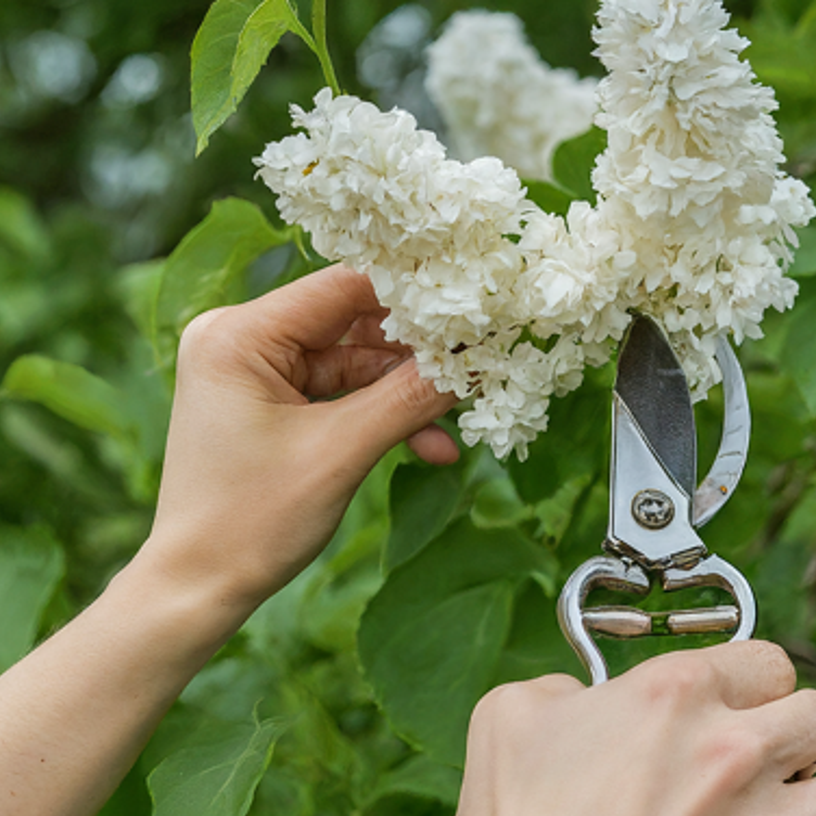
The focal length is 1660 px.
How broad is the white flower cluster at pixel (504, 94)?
To grasp the white flower cluster at pixel (504, 94), the gripper must open about 7.5 cm.

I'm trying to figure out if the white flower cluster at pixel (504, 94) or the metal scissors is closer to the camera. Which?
Comparing the white flower cluster at pixel (504, 94) with the metal scissors, the nearer to the camera is the metal scissors.

